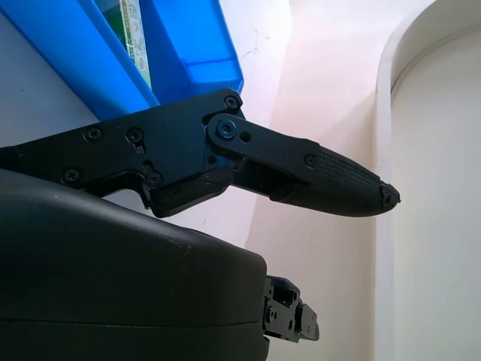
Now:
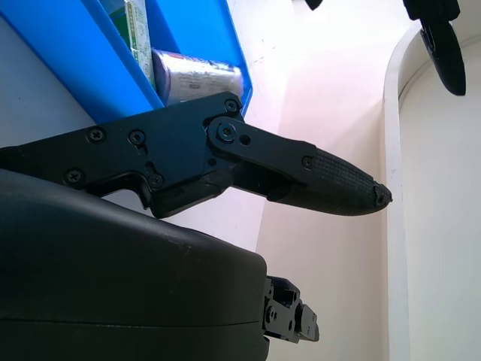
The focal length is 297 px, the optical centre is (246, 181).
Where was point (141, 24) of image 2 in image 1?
[135, 20]
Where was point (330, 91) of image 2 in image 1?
[324, 81]
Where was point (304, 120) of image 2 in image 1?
[298, 111]
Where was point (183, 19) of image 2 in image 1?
[175, 12]
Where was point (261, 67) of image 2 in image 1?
[254, 58]
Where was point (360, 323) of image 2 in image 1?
[352, 308]
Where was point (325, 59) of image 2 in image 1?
[319, 49]
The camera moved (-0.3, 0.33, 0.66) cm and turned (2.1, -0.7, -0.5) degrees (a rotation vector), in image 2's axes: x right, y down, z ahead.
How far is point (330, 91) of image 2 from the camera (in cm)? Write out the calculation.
In image 1: (324, 81)
Lens distortion: small
With the camera's turn undone = (324, 81) rotated by (-2.1, 0.7, 0.5) degrees = (328, 93)
Disparity in x = 328 − 330 = -2 px, too small to triangulate
Estimated depth ≈ 62.3 cm
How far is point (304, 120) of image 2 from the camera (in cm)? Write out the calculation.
In image 1: (298, 111)
Lens distortion: small
With the camera's turn undone = (298, 111) rotated by (-2.1, 0.7, 0.5) degrees = (302, 123)
Disparity in y = 123 − 120 = 3 px, too small to triangulate
Estimated depth ≈ 61.4 cm
